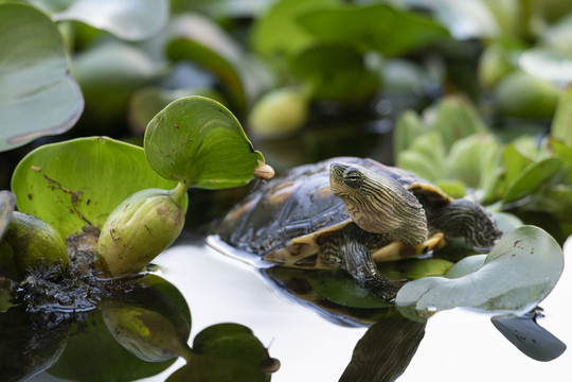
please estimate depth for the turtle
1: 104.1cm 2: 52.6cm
2
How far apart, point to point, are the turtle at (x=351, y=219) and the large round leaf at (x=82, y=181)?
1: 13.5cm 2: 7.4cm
1
